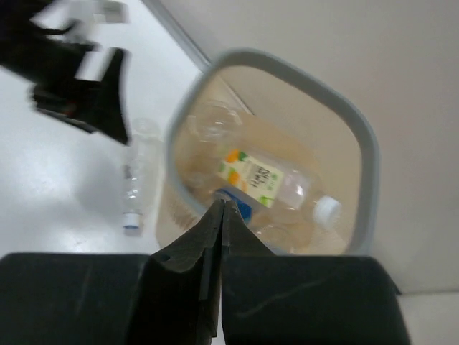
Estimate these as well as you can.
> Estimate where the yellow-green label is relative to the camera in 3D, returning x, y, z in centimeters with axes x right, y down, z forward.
(1.9, 0.5, 39.8)
